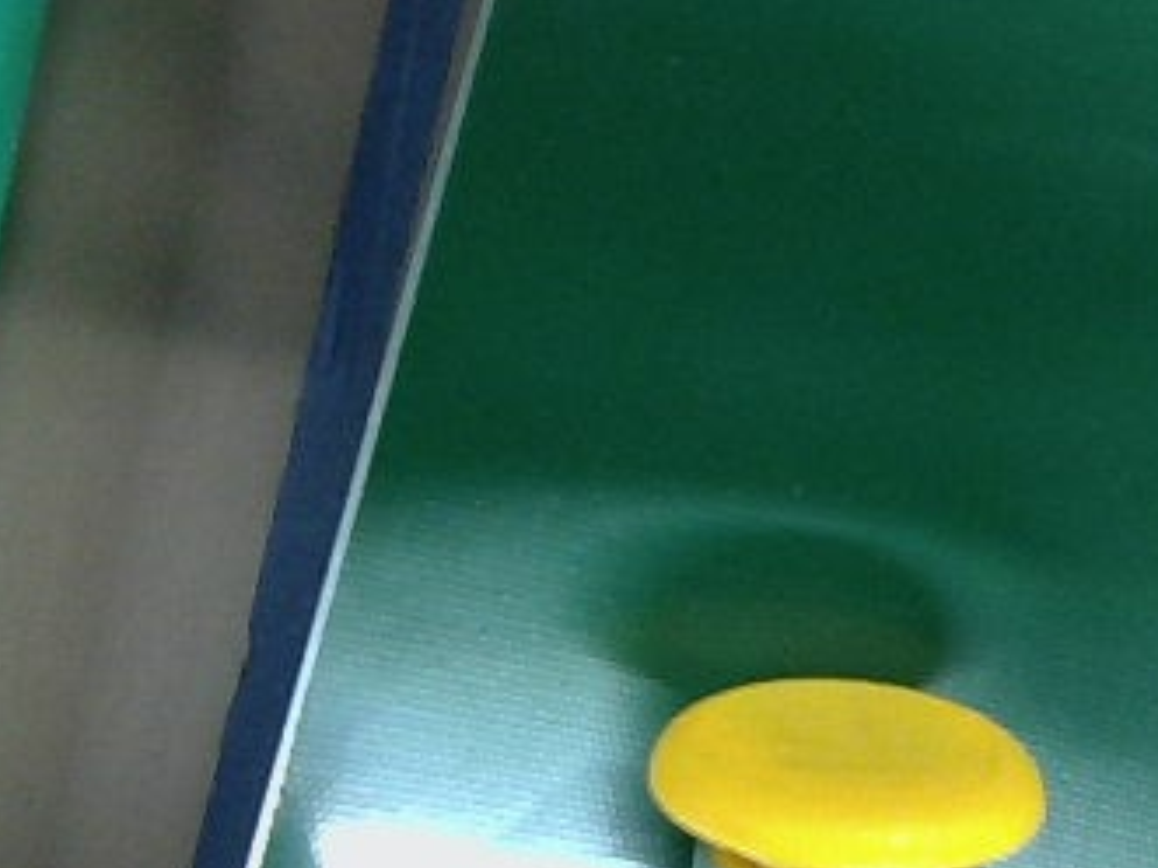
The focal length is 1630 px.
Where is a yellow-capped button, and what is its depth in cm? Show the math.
Pixel: (830, 782)
Edge pixels: (652, 785), (1040, 785)
Span in pixels = 1040 - 652 = 388 px
True span ~ 3.9 cm
Depth = focal length * true span / span in pixels = 1630 * 3.9 / 388 = 16.4 cm
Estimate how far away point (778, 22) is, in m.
0.164
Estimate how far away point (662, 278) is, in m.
0.167
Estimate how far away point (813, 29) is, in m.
0.165
